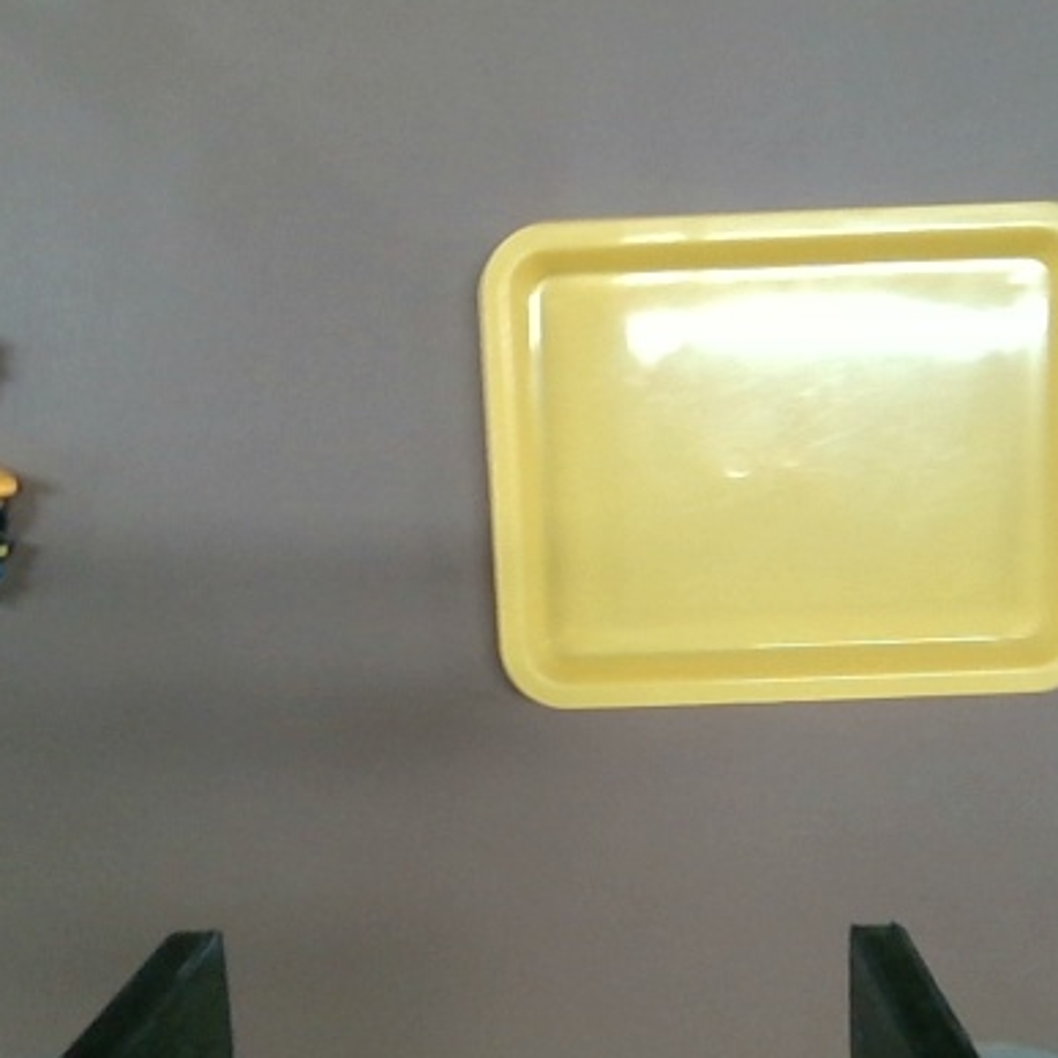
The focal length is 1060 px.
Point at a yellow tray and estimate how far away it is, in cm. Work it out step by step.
Pixel: (800, 448)
Edge pixels: (793, 215), (810, 700)
Apparent span = sqrt((810 - 793)^2 + (700 - 215)^2) = 485 px
Real span: about 26.4 cm
Distance = focal length * real span / apparent span = 1060 * 26.4 / 485 = 57.7 cm
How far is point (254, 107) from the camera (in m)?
0.577
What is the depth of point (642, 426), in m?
0.596
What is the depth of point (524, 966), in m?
0.640
